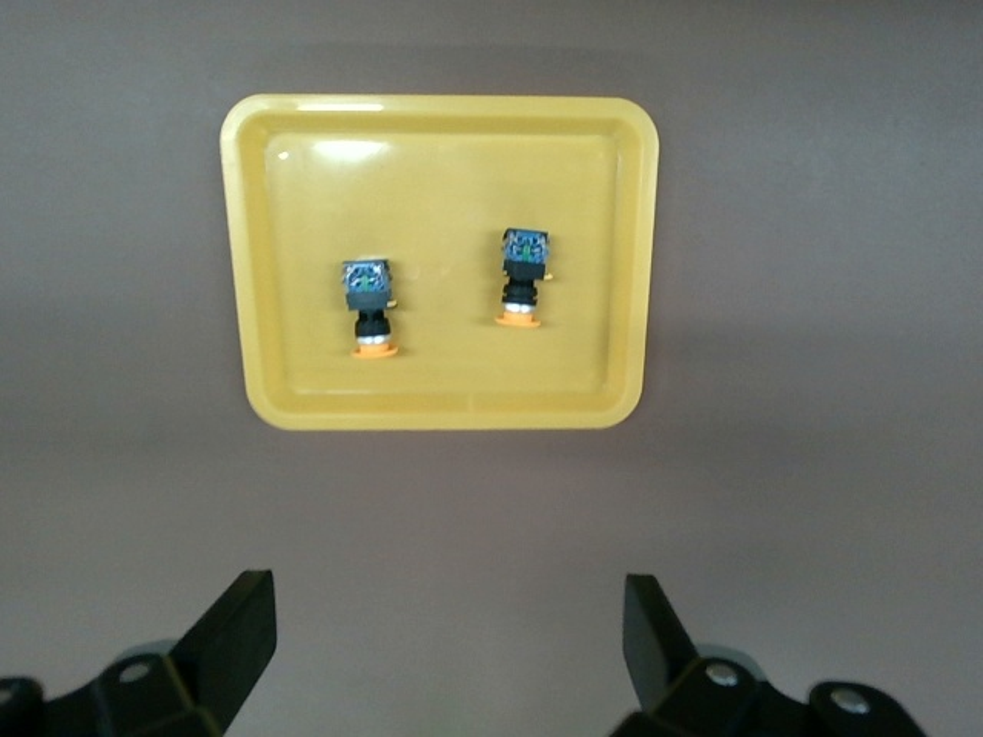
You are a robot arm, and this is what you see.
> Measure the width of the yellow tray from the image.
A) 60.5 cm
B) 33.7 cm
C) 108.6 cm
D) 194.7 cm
B
